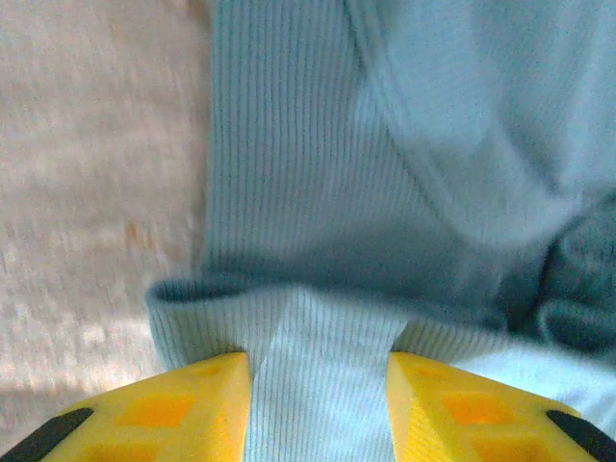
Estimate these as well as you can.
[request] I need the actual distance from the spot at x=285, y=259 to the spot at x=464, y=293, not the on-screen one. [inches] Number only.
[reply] 2.2
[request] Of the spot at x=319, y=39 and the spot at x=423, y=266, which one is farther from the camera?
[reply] spot at x=423, y=266
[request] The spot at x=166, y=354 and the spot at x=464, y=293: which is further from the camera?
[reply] spot at x=464, y=293
